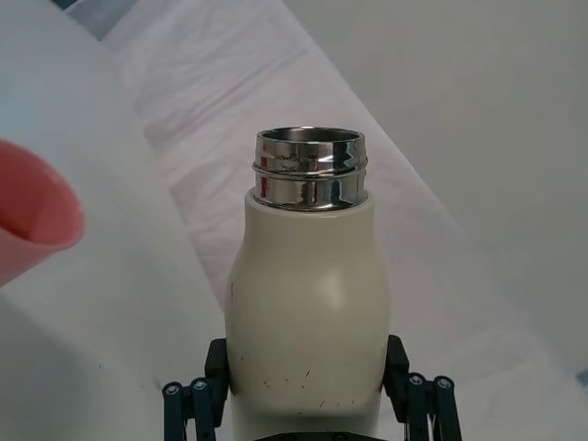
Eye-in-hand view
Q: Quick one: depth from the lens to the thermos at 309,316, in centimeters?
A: 13.5 cm
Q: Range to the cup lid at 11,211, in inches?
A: 8.6 in
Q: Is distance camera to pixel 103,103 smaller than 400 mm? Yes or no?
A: no
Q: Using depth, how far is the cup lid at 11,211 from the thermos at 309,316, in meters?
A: 0.190 m
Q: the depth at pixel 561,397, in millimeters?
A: 408 mm
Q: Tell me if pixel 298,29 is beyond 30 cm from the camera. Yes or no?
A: yes
